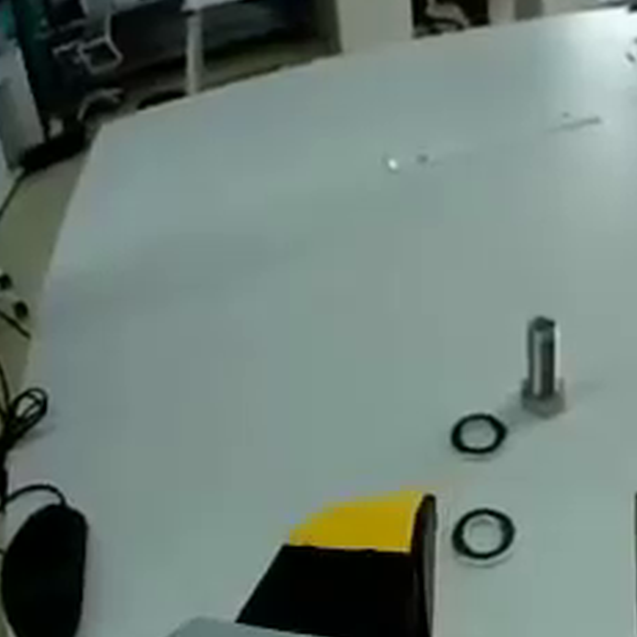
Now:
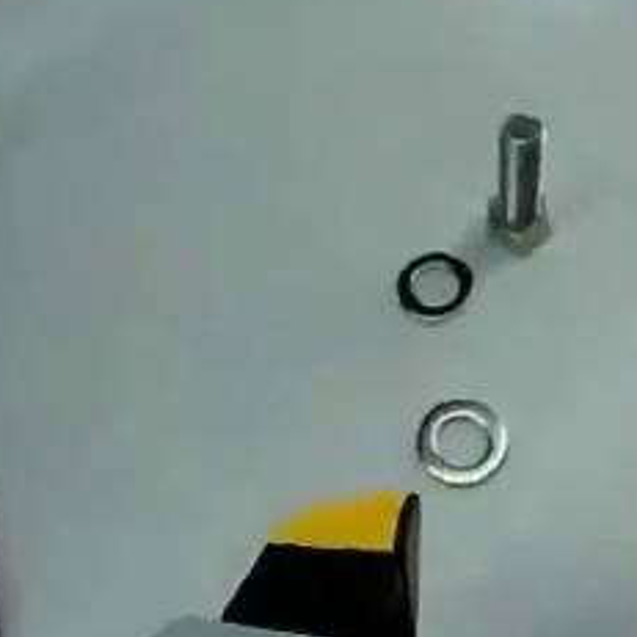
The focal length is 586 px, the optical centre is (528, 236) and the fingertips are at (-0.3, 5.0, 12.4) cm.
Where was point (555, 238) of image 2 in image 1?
[573, 410]
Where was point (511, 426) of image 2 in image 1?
[525, 531]
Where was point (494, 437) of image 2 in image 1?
[511, 535]
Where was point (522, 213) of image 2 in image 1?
[544, 388]
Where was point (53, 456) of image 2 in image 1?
[165, 514]
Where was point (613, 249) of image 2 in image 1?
[617, 417]
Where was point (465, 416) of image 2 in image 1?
[490, 520]
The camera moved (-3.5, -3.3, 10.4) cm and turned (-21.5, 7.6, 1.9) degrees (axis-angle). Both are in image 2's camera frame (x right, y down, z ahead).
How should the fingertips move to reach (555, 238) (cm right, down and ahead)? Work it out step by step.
Match in image 1: (573, 410)
Lens distortion: small
Corrected for the turn = (573, 410) rotated by (21.5, -7.6, -1.9) degrees = (496, 185)
Disparity in x = 496 - 555 = -59 px
Pixels from centre = 496 - 528 = -32 px
Depth = (focal length × move right - pixels from centre × move ahead) / disparity = (586 × (-3.5) - (-32) × 10.4) / (-59) = (-2051 - (-332.8)) / (-59) = -1718.2 / (-59) = 29.1 cm
Right of the camera = (x - centre x) × depth / focal length = (555 - 528) × 29.1 / 586 = 1.3 cm
Down from the camera = (y - centre y) × depth / focal length = (238 - 236) × 29.1 / 586 = 0.1 cm
Offset = (right, down, depth) - fingertips = (1.3, 0.1, 29.1) - (-0.3, 5.0, 12.4) = (1.6, -4.9, 16.7) cm
Between the fingers? no
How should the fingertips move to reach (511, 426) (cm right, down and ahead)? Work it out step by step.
Match in image 1: (525, 531)
Lens distortion: too large to triangulate
Depth ≈ 23.1 cm
Right of the camera ≈ -0.7 cm
Down from the camera ≈ 7.8 cm
Offset = (right, down, depth) - fingertips = (-0.7, 7.8, 23.1) - (-0.3, 5.0, 12.4) = (-0.4, 2.8, 10.7) cm
Between the fingers? no
